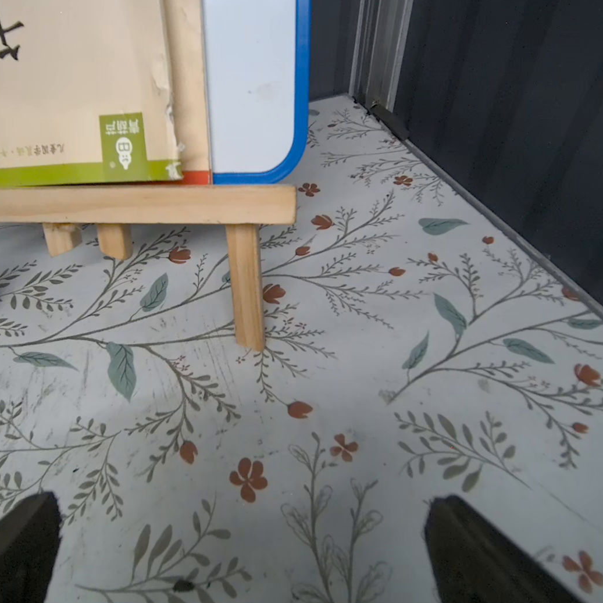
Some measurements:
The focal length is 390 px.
In camera coordinates, the wooden easel near (67, 204) has a depth of 17cm.
To point straight at the wooden easel near (67, 204), the robot's hand shifts in its camera picture up.
The left/right gap between the gripper fingers and the wooden easel near (67, 204) measures 8cm to the left.
